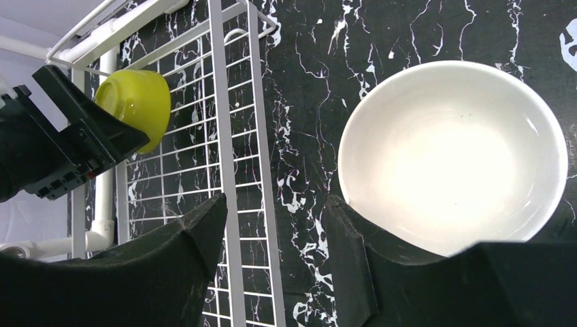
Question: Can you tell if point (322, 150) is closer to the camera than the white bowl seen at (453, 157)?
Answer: No.

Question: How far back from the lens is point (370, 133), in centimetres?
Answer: 18.8 centimetres.

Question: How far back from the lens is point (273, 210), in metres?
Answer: Its depth is about 0.273 metres.

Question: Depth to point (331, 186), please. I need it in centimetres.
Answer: Estimated at 29.3 centimetres.

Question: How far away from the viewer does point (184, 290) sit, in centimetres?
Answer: Somewhere near 8.7 centimetres.

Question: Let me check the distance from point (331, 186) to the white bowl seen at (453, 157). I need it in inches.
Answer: 5.4 inches or so.

